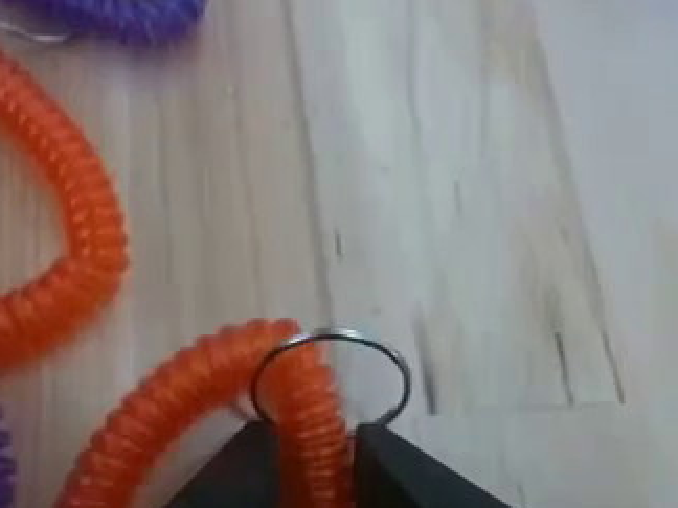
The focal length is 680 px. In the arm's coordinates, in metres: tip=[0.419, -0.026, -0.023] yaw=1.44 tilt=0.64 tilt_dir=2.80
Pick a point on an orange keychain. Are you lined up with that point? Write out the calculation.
Orange keychain: pixel (314, 477)
Spot straight below the gripper: (313, 446)
Error right in the image ≈ -0.001 m
Error up in the image ≈ -0.005 m
Image right, in the arm's axes = (cos(yaw), sin(yaw)) = (cos(1.44), sin(1.44)) = (0.130, 0.991)
Image up, in the arm's axes = (-sin(yaw), cos(yaw)) = (-0.991, 0.130)
Move = error right × image right + error up × image up = -0.001 × (0.130, 0.991) + (-0.005) × (-0.991, 0.130) = (0.005, -0.002) m
Goal = tip + move = (0.419, -0.026) + (0.005, -0.002) = (0.424, -0.028) m
Distance to move = √(0.005² + (-0.002)²) = 0.005 m
Lined up (within 0.02 m)? 0.005 < 0.02, so yes
